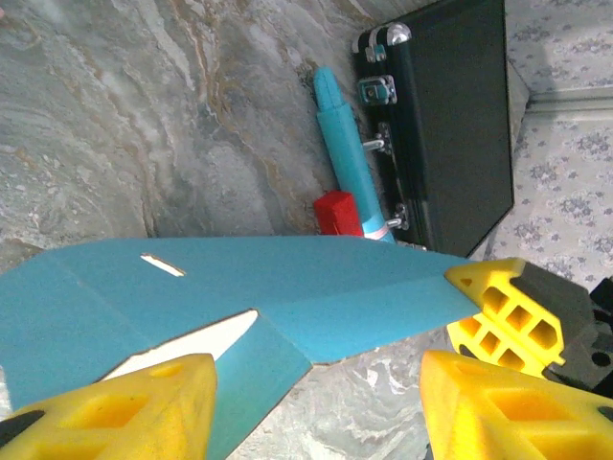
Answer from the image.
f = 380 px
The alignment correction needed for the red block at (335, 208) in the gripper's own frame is 19 millimeters right and 65 millimeters down.
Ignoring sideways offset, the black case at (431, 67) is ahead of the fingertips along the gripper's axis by 321 millimeters.
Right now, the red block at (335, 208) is 274 millimeters from the gripper tips.
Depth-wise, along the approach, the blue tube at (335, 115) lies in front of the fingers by 288 millimeters.
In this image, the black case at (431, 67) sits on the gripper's right.
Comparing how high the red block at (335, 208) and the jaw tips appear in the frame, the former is higher.
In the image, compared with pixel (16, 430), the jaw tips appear higher.
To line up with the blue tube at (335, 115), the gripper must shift right.
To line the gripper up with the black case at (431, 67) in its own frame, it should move 110 millimeters right and 58 millimeters up.
